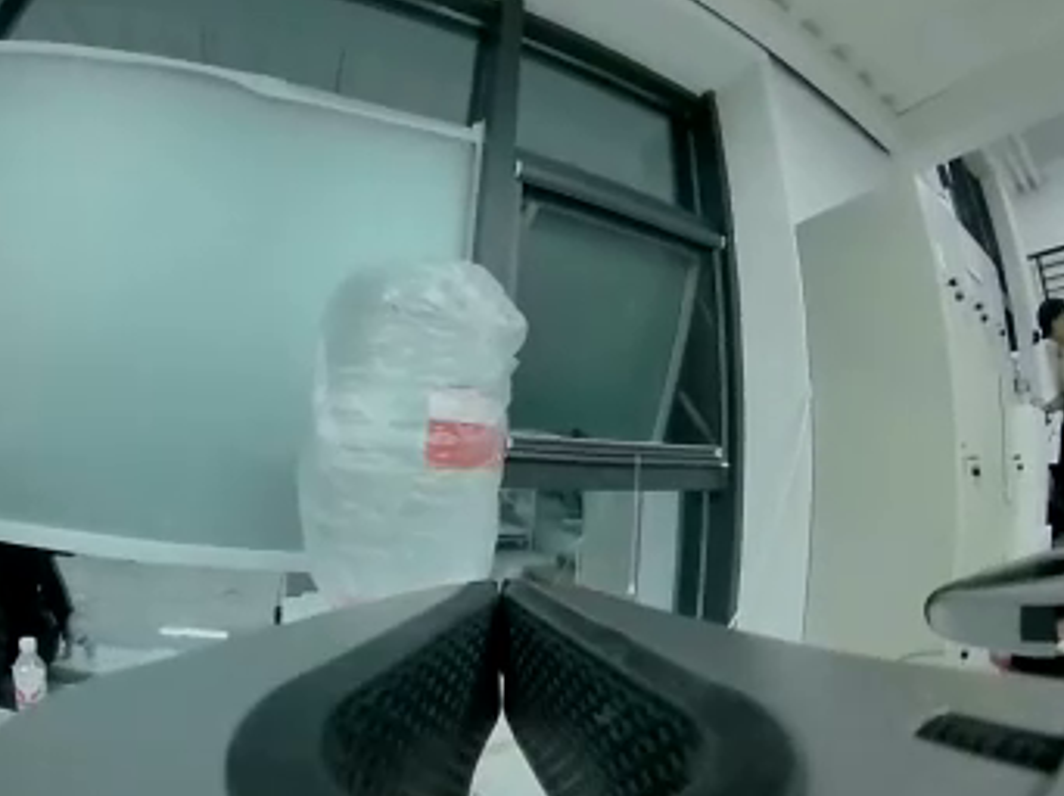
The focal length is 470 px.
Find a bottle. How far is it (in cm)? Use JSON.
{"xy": [415, 452], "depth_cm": 51.3}
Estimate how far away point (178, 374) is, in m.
0.935
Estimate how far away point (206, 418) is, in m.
0.946
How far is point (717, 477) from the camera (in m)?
1.395
